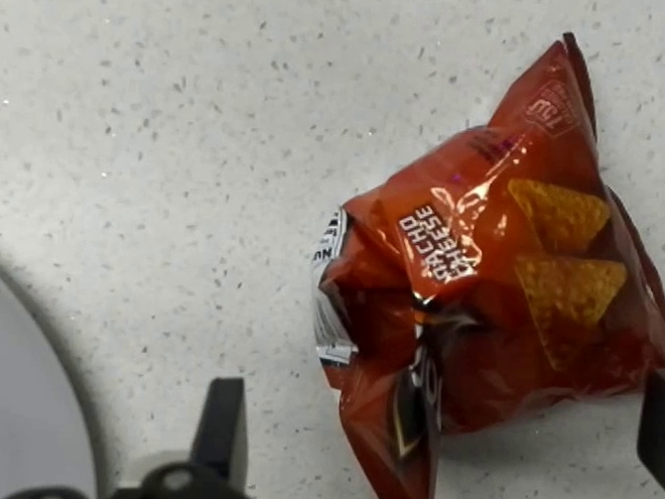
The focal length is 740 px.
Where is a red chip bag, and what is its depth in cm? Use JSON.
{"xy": [512, 269], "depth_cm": 22.4}
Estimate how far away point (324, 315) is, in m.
0.245
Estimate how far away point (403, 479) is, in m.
0.255
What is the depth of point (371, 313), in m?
0.238
